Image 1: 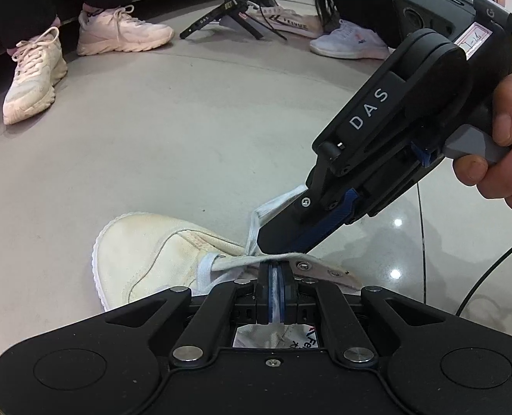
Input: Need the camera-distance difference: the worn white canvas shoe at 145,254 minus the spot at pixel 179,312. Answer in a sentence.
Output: Taking the spot at pixel 179,312 as the reference, the worn white canvas shoe at 145,254 is farther away by 95 mm.
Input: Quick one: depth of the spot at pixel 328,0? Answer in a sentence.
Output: From the lens, the spot at pixel 328,0 is about 612 mm away.
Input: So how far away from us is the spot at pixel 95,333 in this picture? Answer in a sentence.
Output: In camera coordinates, the spot at pixel 95,333 has a depth of 63 mm.
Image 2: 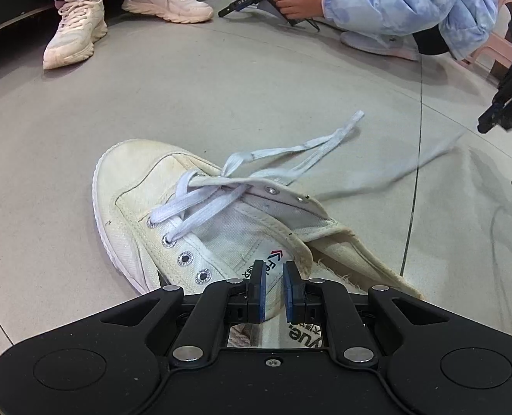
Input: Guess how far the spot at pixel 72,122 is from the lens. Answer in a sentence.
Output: The spot at pixel 72,122 appears at a camera distance of 293 mm.
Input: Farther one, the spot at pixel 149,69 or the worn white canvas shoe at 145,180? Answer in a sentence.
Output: Between the spot at pixel 149,69 and the worn white canvas shoe at 145,180, the one lying at greater depth is the spot at pixel 149,69.
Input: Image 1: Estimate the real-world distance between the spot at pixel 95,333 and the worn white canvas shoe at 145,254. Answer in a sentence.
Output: As the crow flies, the spot at pixel 95,333 to the worn white canvas shoe at 145,254 is 125 mm.
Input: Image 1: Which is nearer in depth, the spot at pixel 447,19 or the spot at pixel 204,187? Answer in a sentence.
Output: Between the spot at pixel 204,187 and the spot at pixel 447,19, the nearer to the camera turns out to be the spot at pixel 447,19.
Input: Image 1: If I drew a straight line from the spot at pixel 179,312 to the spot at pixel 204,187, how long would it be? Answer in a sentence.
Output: Going straight from the spot at pixel 179,312 to the spot at pixel 204,187 covers 196 mm.
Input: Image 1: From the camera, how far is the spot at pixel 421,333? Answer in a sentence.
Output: Along the camera's viewing axis, the spot at pixel 421,333 is 63 mm out.
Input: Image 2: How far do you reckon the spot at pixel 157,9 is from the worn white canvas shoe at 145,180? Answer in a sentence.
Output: The real-world distance between the spot at pixel 157,9 and the worn white canvas shoe at 145,180 is approximately 586 mm.
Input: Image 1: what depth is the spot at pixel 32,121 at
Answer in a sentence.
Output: The camera is separated from the spot at pixel 32,121 by 349 mm.
